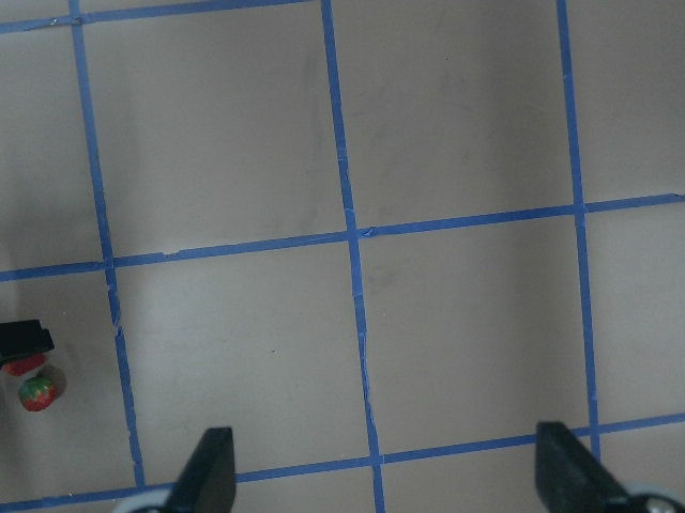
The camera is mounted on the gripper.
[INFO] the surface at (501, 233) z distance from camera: 50.9 cm
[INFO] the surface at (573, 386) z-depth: 52.4 cm
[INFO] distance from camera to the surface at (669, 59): 50.3 cm
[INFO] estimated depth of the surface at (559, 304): 51.7 cm
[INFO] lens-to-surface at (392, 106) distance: 49.4 cm
